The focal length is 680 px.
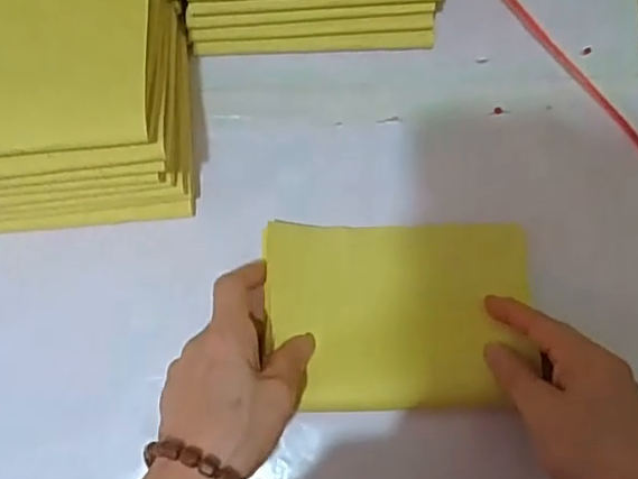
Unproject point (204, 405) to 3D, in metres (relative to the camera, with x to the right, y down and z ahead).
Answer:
(-0.056, 0.081, 0.332)

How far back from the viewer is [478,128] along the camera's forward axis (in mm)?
446

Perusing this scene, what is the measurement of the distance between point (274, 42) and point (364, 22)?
0.06 metres

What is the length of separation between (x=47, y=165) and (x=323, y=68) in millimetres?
192

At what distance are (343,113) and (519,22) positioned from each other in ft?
0.43

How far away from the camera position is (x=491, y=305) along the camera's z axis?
40.4 centimetres

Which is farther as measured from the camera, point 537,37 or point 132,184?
point 537,37

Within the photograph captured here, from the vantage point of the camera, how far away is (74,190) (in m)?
0.39

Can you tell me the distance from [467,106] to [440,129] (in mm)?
25

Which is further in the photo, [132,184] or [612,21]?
[612,21]

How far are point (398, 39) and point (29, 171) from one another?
0.25m

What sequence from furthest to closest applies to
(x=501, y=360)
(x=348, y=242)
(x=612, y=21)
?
(x=612, y=21) > (x=348, y=242) > (x=501, y=360)

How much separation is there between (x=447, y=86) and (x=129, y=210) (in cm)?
22.1

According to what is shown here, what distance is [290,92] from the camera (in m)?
0.46

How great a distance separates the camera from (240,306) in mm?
366

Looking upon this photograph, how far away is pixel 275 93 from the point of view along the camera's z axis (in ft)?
1.49

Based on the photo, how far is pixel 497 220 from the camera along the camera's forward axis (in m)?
0.43

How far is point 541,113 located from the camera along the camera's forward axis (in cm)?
44.6

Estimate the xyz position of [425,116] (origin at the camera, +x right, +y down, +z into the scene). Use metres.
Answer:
(0.070, -0.081, 0.446)

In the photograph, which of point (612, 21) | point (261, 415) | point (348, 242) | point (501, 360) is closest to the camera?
point (261, 415)

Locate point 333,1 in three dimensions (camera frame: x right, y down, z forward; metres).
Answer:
(0.009, -0.152, 0.435)

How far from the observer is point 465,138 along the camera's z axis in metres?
0.44

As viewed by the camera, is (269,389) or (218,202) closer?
(269,389)
